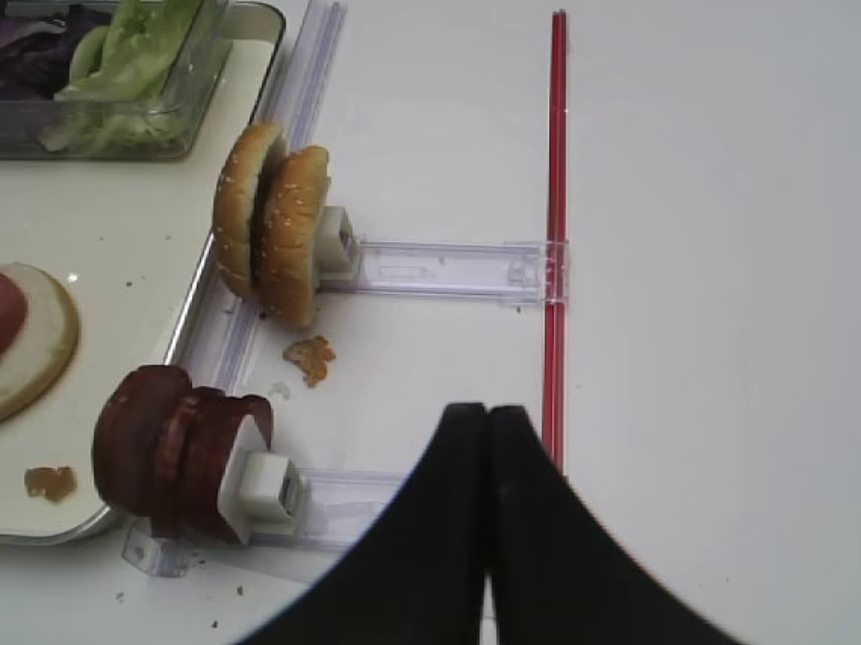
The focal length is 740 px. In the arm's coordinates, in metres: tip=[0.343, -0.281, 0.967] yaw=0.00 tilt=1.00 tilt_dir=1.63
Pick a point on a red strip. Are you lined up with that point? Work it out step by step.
Red strip: pixel (553, 409)
Spot straight below the gripper: (528, 630)
Error right in the picture ≈ 0.015 m
Error up in the picture ≈ 0.091 m
Picture right, in the arm's axes = (cos(yaw), sin(yaw)) = (cos(0.00), sin(0.00)) = (1.000, 0.000)
Picture up, in the arm's axes = (-sin(yaw), cos(yaw)) = (0.000, 1.000)
Move = error right × picture right + error up × picture up = 0.015 × (1.000, 0.000) + 0.091 × (0.000, 1.000) = (0.015, 0.091) m
Goal = tip + move = (0.343, -0.281) + (0.015, 0.091) = (0.358, -0.190) m
Distance to move = √(0.015² + 0.091²) = 0.092 m
Lined up (within 0.02 m)? 0.092 ≥ 0.02, so no
